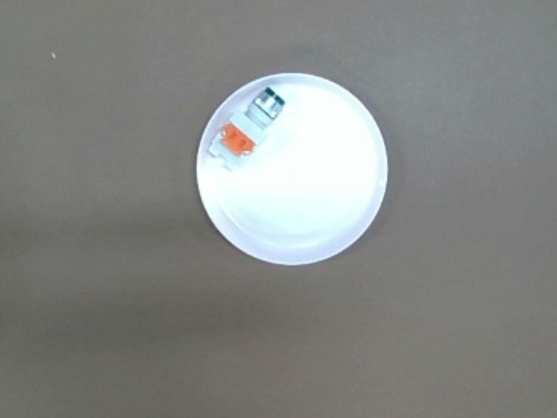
### Is the white plate at pixel x=302, y=201 more than 12cm wide, edge to edge?
Options: Yes | No
Yes

### the depth at the white plate at pixel x=302, y=201?
Options: 41cm | 61cm
61cm

